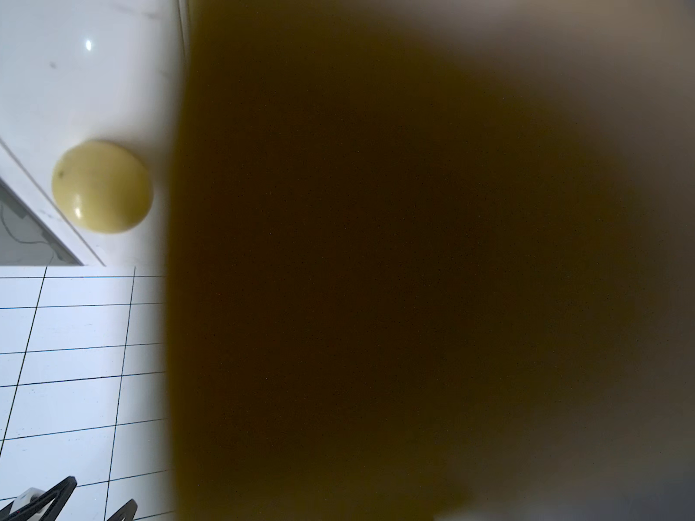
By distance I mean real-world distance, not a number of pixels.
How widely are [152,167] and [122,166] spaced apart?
0.013 metres

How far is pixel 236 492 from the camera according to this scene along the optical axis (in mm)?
60

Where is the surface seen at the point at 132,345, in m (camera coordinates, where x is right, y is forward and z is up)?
(-0.435, 0.537, -0.160)

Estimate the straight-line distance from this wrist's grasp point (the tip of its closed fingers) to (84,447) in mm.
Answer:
632

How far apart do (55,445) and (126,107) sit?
2.175 feet

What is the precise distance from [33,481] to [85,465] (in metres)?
0.073

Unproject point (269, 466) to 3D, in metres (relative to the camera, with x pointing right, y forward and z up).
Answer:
(-0.030, 0.108, -0.073)

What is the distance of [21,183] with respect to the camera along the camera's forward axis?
0.095 meters

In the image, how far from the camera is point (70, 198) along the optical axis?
0.262 feet

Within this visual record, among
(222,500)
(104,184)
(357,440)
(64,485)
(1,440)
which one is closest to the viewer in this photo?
(222,500)

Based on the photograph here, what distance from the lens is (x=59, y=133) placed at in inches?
3.24

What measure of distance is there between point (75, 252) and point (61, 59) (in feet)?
0.370

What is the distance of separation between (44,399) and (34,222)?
583 mm

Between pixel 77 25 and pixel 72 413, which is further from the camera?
pixel 72 413

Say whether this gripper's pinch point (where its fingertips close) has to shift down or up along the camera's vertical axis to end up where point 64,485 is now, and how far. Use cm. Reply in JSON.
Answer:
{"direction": "down", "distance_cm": 18.9}

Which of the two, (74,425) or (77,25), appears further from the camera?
(74,425)

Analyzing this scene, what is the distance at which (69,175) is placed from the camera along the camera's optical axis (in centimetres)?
7.8

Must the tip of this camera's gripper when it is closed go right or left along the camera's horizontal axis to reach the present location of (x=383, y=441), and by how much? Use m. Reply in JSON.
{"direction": "right", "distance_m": 0.025}

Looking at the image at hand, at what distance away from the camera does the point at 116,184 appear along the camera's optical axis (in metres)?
0.084

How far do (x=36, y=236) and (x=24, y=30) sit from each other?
0.105 metres

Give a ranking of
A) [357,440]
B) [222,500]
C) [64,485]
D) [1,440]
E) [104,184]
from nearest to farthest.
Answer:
[222,500]
[104,184]
[357,440]
[64,485]
[1,440]

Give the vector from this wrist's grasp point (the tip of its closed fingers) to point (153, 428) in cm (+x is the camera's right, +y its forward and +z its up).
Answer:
(-35.3, 41.1, -24.4)

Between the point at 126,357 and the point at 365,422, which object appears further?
the point at 126,357

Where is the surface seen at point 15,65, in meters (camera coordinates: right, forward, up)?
(-0.087, 0.066, 0.048)

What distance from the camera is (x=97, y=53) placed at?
0.068 meters

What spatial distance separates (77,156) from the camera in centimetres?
8.0

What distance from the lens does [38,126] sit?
79mm
